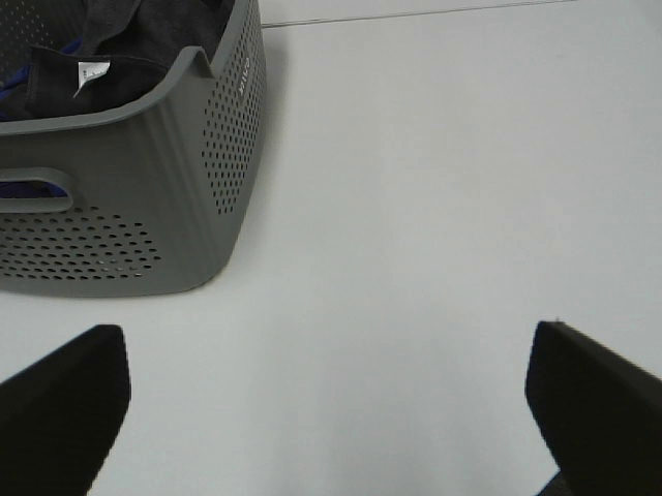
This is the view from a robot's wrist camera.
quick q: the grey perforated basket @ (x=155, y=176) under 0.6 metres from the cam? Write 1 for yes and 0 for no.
1
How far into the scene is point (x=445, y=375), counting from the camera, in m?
0.369 metres
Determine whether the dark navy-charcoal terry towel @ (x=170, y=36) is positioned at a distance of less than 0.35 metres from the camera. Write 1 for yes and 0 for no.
0
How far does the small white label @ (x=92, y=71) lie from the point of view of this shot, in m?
0.435 metres
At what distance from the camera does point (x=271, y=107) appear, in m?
0.579 metres
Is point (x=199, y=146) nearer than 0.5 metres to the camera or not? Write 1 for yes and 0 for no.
1
